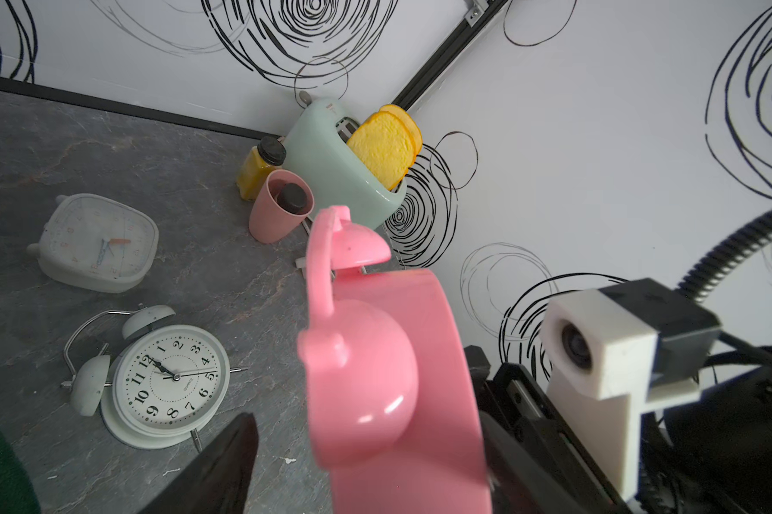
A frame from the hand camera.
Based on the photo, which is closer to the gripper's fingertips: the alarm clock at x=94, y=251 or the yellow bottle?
the alarm clock

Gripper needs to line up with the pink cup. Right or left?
left

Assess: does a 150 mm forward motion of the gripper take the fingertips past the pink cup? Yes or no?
no

